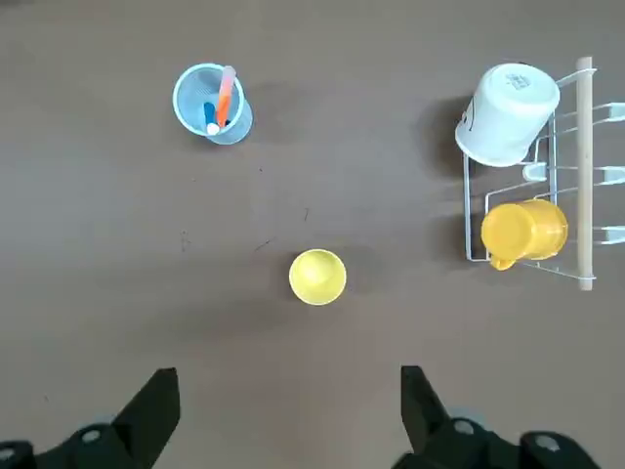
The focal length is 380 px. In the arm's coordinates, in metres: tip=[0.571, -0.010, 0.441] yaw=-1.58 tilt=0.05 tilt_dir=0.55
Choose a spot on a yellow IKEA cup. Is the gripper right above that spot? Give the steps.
Yellow IKEA cup: at (530, 229)
Spot straight below the gripper: (315, 253)
Gap right in the image ≈ 0.243 m
Gap up in the image ≈ 0.039 m
Image right, in the arm's axes = (cos(yaw), sin(yaw)) = (cos(-1.58), sin(-1.58)) = (-0.009, -1.000)
Image up, in the arm's axes = (-sin(yaw), cos(yaw)) = (1.000, -0.009)
Move = gap right × image right + gap up × image up = 0.243 × (-0.009, -1.000) + 0.039 × (1.000, -0.009) = (0.037, -0.243) m
Target = tip + move = (0.571, -0.010) + (0.037, -0.243) = (0.608, -0.253) m
Length of the move = √(0.037² + (-0.243)²) = 0.246 m
Lined up (within 0.02 m)? 0.246 ≥ 0.02, so no
